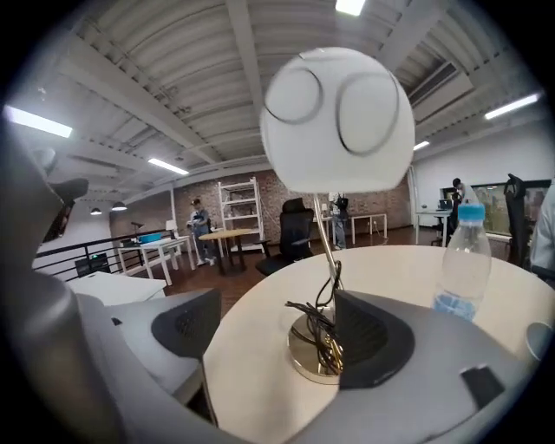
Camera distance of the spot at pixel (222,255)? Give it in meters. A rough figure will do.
3.4
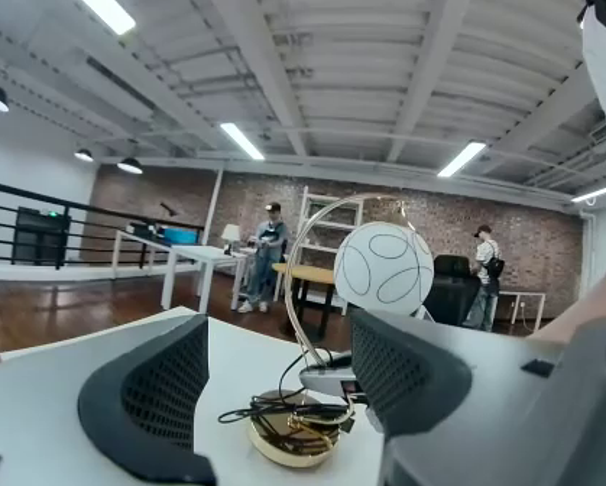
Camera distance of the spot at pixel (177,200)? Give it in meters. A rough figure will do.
4.9
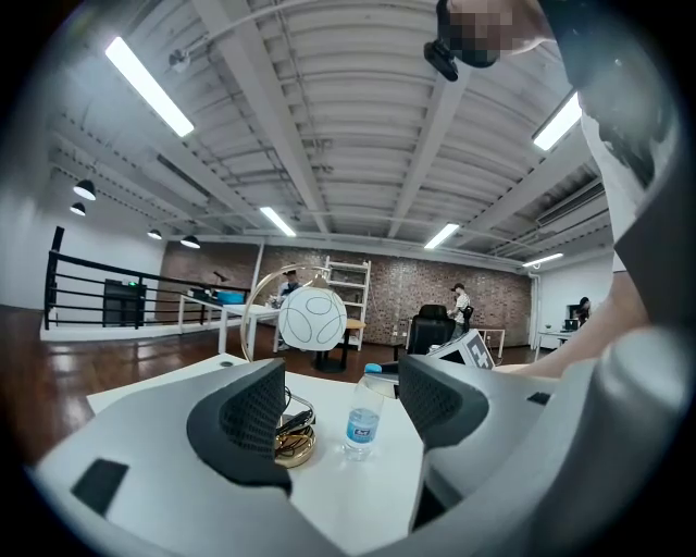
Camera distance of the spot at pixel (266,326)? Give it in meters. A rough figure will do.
4.2
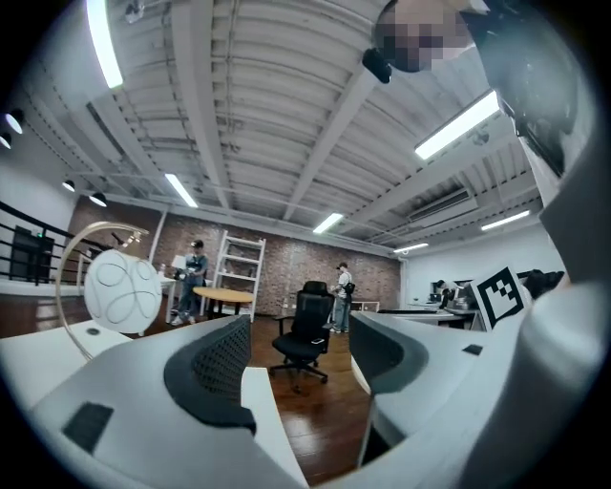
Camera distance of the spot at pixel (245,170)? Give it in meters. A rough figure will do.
2.6
